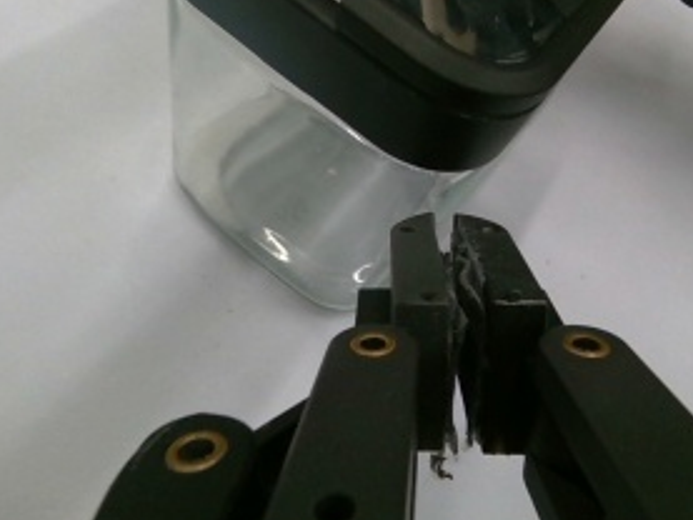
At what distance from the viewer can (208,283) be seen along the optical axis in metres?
0.143

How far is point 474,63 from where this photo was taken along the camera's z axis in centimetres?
7.7

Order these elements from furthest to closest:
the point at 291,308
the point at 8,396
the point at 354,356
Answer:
1. the point at 291,308
2. the point at 8,396
3. the point at 354,356

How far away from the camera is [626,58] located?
0.806 ft

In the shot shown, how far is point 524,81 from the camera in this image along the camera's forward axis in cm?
7.9

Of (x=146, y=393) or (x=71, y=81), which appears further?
(x=71, y=81)

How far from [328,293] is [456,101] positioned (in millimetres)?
80

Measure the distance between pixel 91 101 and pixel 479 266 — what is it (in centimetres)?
12.9

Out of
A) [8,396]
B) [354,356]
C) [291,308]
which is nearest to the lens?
[354,356]

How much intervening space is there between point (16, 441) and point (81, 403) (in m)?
0.013

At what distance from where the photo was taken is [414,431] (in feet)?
0.197

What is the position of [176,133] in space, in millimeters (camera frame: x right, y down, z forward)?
(-44, -33, 144)

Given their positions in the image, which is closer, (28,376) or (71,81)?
(28,376)

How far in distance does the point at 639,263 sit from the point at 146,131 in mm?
168

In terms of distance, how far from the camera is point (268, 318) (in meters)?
0.143

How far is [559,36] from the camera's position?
85mm

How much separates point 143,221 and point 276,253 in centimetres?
3.6

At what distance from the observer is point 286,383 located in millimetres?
136

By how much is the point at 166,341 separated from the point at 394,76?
87 millimetres

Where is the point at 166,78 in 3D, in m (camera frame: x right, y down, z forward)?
(-0.055, -0.056, 0.172)

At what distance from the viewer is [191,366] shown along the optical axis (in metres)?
0.133

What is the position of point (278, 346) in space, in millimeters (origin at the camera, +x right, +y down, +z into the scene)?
(-17, 22, 140)
